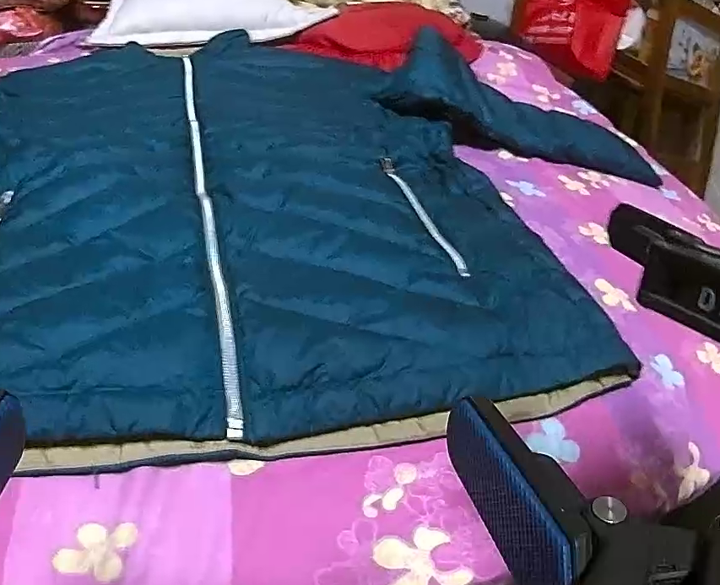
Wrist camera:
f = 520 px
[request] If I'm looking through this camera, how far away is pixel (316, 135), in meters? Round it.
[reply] 0.49 m.
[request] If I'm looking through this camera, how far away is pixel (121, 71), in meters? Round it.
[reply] 0.59 m.
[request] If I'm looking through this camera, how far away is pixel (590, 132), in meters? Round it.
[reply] 0.70 m.
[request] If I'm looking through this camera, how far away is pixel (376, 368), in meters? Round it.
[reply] 0.29 m.
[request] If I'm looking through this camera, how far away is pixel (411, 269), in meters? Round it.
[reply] 0.36 m.
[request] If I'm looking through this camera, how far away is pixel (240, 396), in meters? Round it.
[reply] 0.26 m.
